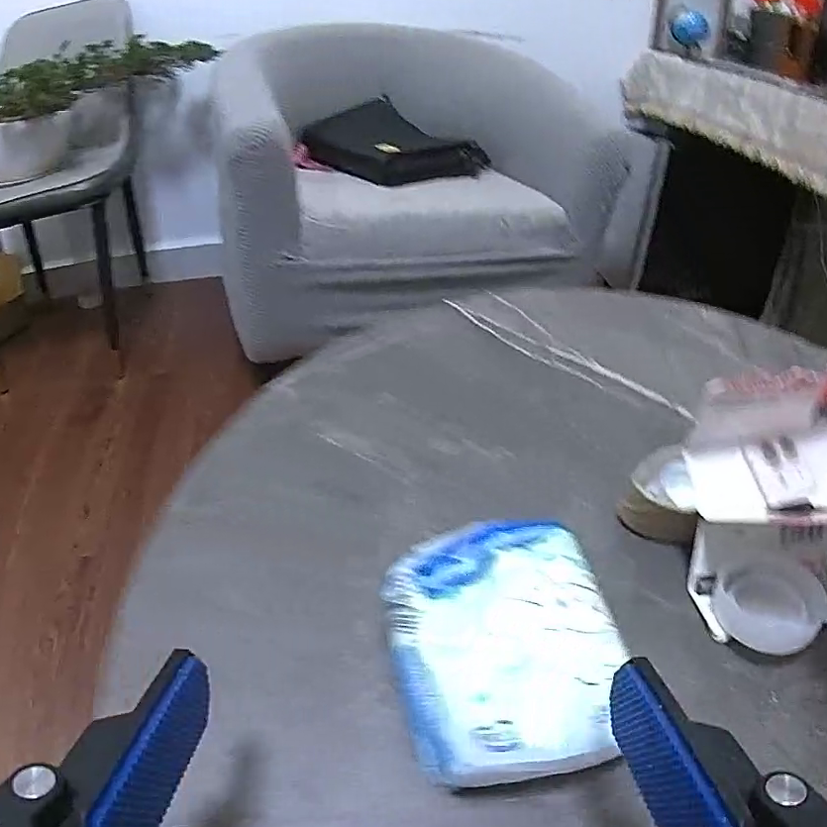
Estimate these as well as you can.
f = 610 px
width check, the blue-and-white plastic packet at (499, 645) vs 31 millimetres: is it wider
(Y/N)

Y

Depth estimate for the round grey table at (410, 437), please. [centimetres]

I'd estimate 23.8 centimetres.

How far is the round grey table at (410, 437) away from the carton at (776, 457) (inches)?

Around 5.5 inches, point to point.

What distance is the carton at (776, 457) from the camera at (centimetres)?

18.7 centimetres from the camera.

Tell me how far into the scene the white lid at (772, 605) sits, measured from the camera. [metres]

It's about 0.169 metres away.

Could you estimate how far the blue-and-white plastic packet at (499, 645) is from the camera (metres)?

Looks like 0.149 metres.

